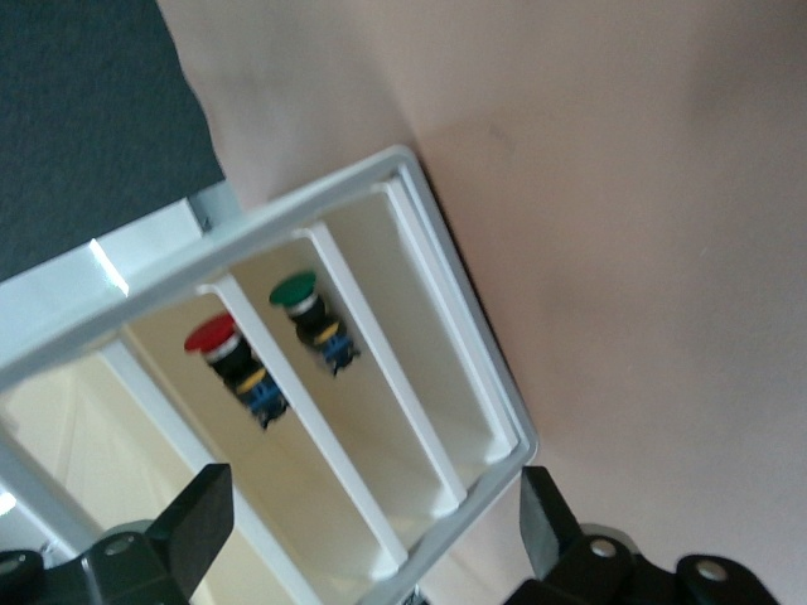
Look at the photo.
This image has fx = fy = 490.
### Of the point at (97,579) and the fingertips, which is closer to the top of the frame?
the fingertips

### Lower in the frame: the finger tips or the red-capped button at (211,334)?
the finger tips

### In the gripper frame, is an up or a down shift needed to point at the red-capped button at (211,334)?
up

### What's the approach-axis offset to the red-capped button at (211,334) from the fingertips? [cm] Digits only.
14.5

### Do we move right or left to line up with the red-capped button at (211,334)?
left

